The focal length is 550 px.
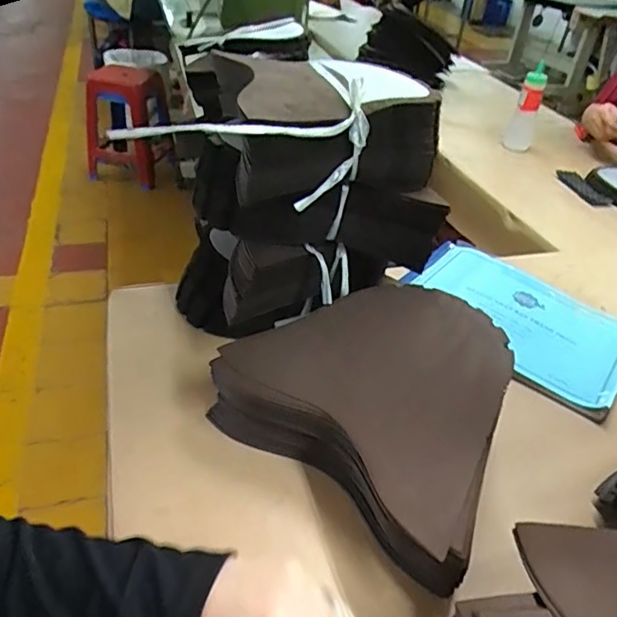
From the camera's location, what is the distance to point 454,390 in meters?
0.484

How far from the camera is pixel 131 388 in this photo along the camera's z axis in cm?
56.9

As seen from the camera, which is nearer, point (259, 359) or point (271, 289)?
point (259, 359)

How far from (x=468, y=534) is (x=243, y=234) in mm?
333

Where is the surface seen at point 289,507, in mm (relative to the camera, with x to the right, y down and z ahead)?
(-16, 174, 479)

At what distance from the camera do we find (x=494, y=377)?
1.615 feet

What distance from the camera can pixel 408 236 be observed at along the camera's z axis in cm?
56.3

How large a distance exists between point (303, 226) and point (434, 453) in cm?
24.0

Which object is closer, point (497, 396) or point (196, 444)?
point (497, 396)

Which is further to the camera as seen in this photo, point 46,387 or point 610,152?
point 46,387

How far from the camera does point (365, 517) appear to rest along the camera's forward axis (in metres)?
0.466

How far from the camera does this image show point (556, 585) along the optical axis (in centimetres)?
33.4

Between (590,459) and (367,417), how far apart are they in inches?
9.75

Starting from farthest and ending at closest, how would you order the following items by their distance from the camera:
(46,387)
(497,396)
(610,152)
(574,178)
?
(46,387)
(610,152)
(574,178)
(497,396)

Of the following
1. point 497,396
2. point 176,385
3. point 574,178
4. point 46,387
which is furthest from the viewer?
point 46,387

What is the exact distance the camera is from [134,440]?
1.754 feet

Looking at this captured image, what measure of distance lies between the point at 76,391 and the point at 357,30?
1641mm

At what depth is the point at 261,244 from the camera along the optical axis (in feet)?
1.779

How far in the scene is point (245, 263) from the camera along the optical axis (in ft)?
1.810

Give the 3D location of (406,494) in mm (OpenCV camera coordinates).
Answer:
(75, 141, 417)

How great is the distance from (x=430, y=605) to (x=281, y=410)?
7.74 inches

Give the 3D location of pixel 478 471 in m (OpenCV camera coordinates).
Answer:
(0.137, 0.131, 0.443)

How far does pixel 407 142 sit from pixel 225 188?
193 mm
